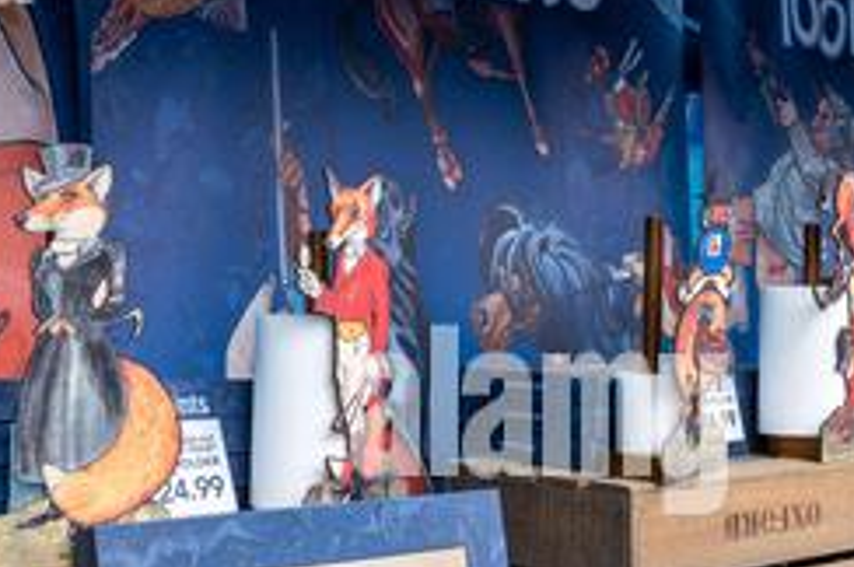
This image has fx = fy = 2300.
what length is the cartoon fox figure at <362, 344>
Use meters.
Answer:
0.36m
